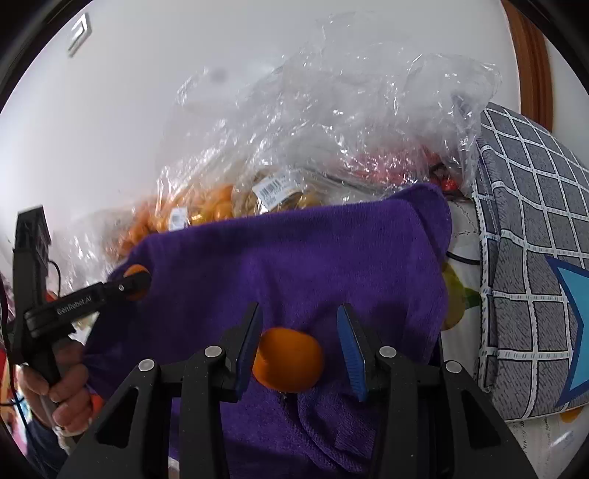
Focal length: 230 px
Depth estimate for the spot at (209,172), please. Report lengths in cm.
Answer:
30.0 cm
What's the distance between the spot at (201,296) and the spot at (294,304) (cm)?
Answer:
10.1 cm
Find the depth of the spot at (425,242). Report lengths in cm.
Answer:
13.4 cm
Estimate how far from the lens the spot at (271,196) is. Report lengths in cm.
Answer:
24.1 cm
